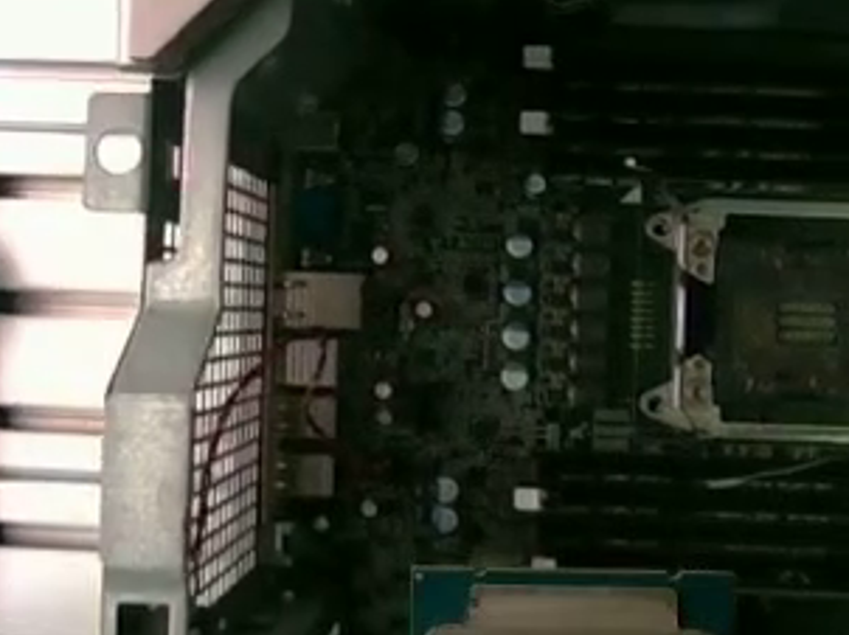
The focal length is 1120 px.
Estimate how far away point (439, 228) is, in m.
0.359
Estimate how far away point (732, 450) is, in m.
0.353
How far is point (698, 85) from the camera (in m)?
0.356
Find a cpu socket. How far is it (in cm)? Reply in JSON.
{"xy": [811, 335], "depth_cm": 35.3}
